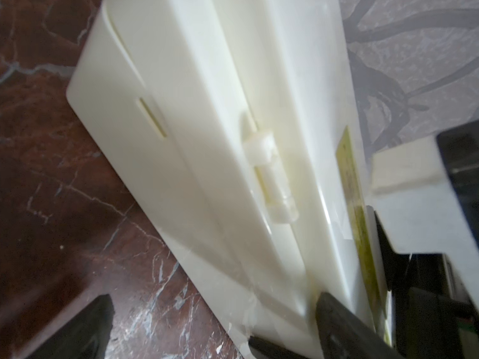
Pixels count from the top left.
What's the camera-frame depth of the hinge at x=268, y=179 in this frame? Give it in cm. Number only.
7.1
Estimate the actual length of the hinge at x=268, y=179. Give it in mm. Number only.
33
